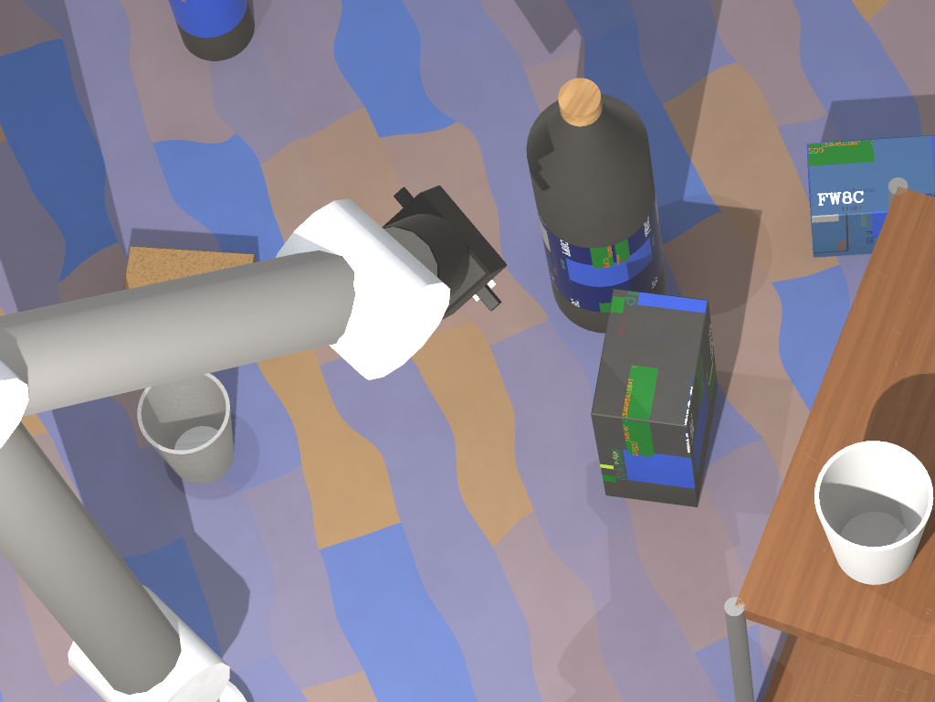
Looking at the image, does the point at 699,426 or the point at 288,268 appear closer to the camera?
the point at 288,268

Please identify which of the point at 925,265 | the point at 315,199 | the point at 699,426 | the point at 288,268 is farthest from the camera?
the point at 315,199

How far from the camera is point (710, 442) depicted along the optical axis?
2.984 metres

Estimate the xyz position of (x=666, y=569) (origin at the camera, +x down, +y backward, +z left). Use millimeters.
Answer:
(162, -2948, -148)

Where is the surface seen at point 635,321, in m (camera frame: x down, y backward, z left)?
(-0.021, -2.854, -0.121)

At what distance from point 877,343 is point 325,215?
44.7cm

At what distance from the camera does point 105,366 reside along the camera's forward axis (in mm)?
2284

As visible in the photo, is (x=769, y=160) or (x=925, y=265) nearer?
(x=925, y=265)

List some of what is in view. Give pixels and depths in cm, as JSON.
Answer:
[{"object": "cup", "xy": [874, 509], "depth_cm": 262.6}]

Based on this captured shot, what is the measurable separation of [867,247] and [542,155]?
33.2 cm

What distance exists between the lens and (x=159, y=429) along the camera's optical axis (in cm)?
298.7

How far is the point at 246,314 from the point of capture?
2.353 m

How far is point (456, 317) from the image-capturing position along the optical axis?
9.995ft

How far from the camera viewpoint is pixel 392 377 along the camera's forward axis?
303.2 centimetres

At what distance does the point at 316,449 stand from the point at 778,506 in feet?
1.623

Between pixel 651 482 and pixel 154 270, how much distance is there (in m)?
0.426

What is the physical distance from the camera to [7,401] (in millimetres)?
2224

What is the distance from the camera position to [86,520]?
8.107 ft
